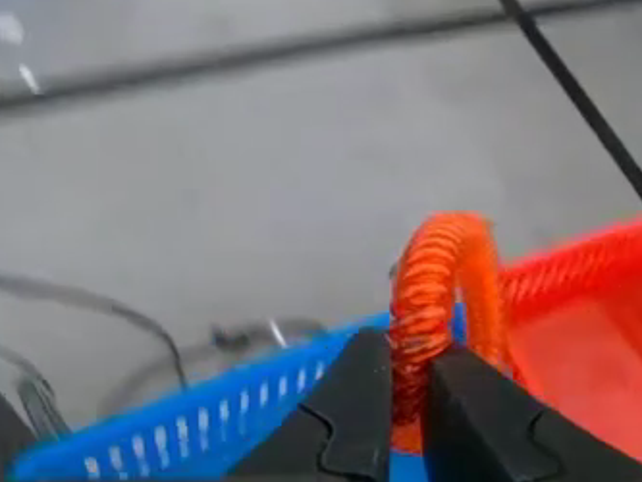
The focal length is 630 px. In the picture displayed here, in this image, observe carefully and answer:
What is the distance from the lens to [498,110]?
5.740 ft

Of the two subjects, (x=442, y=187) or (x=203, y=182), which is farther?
(x=442, y=187)

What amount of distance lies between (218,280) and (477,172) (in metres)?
0.73

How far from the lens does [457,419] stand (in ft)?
0.24

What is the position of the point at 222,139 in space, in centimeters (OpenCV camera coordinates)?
(-23.2, -24.1, 151.0)

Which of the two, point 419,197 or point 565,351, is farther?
point 419,197

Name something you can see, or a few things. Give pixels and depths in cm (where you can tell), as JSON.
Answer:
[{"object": "orange coiled band", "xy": [434, 294]}, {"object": "blue basket", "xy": [199, 421], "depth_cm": 20.1}]

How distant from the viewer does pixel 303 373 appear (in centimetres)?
21.2

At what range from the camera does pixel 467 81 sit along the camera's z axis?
5.846 ft

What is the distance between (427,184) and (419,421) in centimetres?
150.1

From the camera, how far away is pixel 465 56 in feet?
6.01

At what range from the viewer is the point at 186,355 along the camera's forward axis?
123.5cm

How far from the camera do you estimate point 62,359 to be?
118.9 cm

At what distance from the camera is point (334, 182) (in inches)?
59.41

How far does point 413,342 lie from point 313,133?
150.2 centimetres

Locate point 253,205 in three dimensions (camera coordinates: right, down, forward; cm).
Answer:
(-15.1, -8.1, 143.4)

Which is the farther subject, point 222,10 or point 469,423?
point 222,10

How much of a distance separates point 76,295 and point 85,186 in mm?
261
